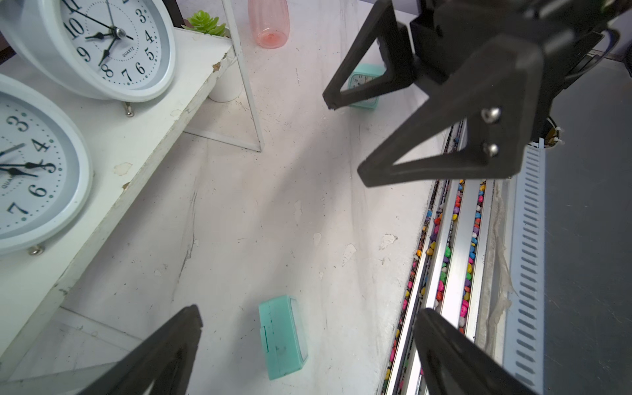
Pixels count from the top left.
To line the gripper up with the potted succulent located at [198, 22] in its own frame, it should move 17.2 cm to the left and 15.7 cm up.
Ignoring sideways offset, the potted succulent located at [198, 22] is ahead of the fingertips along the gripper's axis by 35.3 cm.
